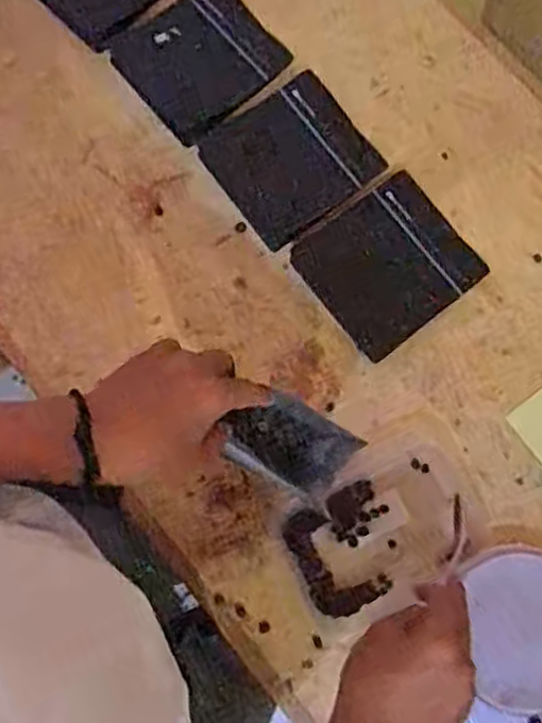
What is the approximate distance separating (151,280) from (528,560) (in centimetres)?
43.2

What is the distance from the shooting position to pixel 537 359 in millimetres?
669

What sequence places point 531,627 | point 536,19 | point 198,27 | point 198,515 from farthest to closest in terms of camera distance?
point 536,19 > point 198,27 > point 198,515 > point 531,627

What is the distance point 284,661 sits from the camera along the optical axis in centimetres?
63.9

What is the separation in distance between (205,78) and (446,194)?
27.4 cm

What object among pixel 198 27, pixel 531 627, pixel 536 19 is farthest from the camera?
pixel 536 19

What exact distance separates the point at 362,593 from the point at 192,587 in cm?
15.3

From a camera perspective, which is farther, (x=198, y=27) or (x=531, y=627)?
(x=198, y=27)

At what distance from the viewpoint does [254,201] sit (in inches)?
28.12

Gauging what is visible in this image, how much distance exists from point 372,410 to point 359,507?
0.088 metres

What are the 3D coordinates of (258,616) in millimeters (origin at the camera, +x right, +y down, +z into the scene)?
(-10, 227, 647)

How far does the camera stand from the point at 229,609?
25.66 inches

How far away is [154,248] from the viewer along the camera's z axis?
2.328 feet

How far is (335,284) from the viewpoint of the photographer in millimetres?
689

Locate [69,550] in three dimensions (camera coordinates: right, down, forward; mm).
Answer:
(-106, 99, 387)

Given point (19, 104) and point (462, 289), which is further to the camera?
point (19, 104)

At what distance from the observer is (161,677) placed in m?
0.363

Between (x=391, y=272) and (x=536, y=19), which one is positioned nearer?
(x=391, y=272)

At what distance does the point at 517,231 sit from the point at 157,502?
0.432 meters

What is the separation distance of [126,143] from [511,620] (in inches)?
22.84

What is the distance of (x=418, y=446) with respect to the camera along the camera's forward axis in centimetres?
65.1

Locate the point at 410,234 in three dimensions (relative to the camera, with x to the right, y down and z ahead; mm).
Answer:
(136, -124, 689)

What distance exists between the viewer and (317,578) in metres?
0.642
